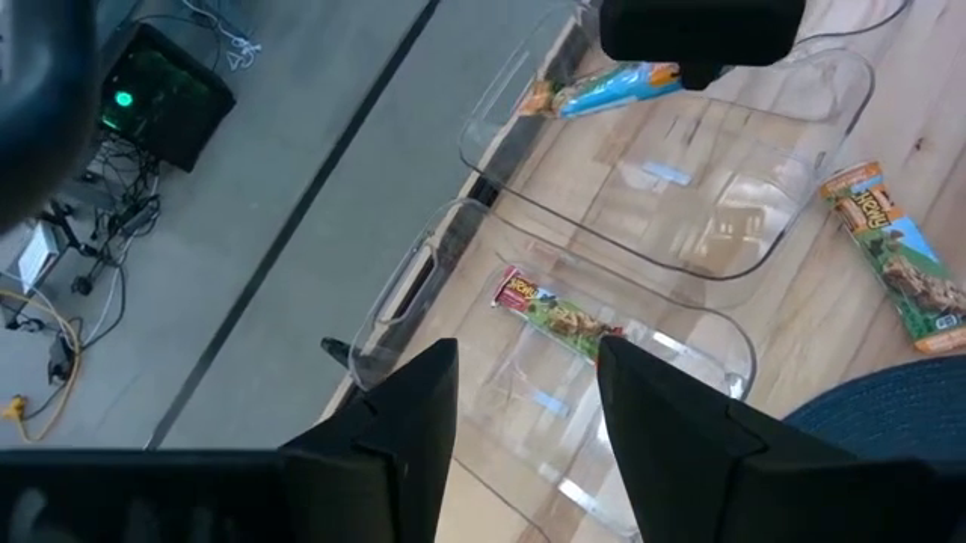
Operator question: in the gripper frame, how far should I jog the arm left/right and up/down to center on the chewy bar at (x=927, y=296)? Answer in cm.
right: 27.7 cm, down: 6.4 cm

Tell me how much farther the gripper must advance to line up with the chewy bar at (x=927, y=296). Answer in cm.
19.7 cm

